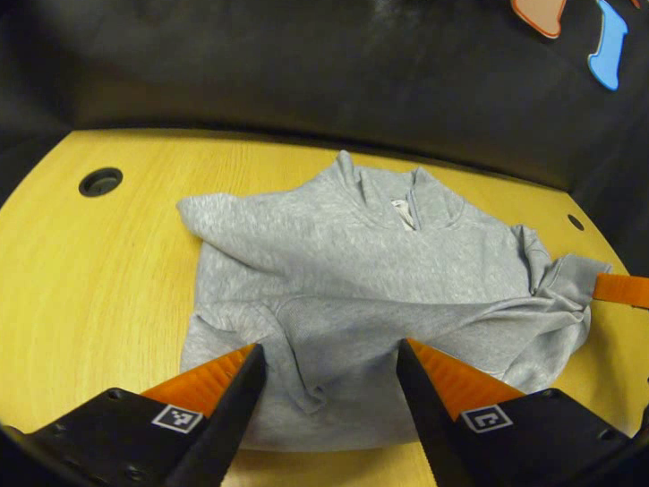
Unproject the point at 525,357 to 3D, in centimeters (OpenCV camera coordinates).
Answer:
(16.1, 10.8, 17.4)

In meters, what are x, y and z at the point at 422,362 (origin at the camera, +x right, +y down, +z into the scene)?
(0.045, 0.064, 0.118)

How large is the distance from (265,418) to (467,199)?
0.39 m

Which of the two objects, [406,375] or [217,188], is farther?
[217,188]

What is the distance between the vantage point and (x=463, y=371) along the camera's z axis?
0.10 metres

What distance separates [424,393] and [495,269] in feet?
0.73

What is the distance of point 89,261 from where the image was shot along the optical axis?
17.3cm

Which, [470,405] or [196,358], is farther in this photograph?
[196,358]

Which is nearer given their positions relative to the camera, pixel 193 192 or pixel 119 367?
pixel 119 367

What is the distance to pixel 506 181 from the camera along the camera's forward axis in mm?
449

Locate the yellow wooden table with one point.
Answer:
(64, 294)

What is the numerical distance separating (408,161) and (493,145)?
0.16m

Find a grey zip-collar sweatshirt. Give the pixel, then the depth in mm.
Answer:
(369, 259), 241 mm

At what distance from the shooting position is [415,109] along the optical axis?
31.9cm

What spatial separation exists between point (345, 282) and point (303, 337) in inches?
2.93

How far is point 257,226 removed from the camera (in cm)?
21.0

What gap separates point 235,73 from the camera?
0.25 metres

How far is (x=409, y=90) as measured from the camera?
295mm

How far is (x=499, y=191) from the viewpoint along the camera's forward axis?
0.41 metres
